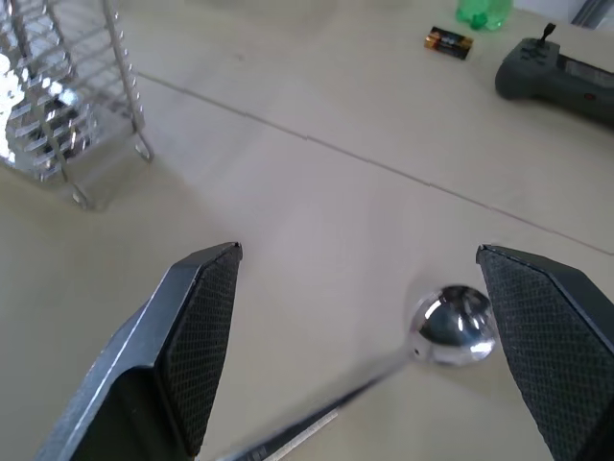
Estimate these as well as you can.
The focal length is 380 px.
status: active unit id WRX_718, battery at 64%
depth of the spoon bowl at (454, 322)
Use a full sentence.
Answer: From the lens, the spoon bowl at (454, 322) is about 22.4 centimetres away.
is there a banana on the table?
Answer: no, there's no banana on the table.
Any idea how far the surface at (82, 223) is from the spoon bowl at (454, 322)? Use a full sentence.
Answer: Measured in 3D, the distance from the surface at (82, 223) to the spoon bowl at (454, 322) is 23.5 centimetres.
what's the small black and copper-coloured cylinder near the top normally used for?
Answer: it's a battery, so it's normally used to power small electronic devices.
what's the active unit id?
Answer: the active unit id is WRX_718.
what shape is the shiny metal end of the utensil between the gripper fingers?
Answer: it's rounded, like a little dome.
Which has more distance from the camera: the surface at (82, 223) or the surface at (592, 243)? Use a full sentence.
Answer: Of the pair the surface at (592, 243) and the surface at (82, 223), the one farther out is the surface at (592, 243).
